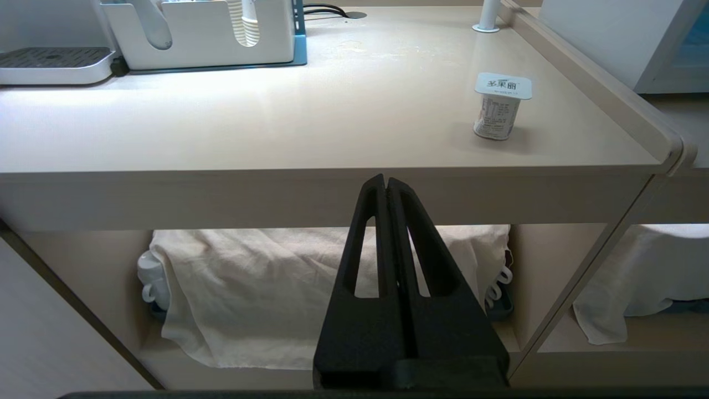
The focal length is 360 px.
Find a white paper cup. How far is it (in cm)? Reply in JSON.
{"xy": [493, 125], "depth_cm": 43.1}
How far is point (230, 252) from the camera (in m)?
0.730
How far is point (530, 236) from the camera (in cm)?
69.9
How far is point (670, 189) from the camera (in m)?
0.436
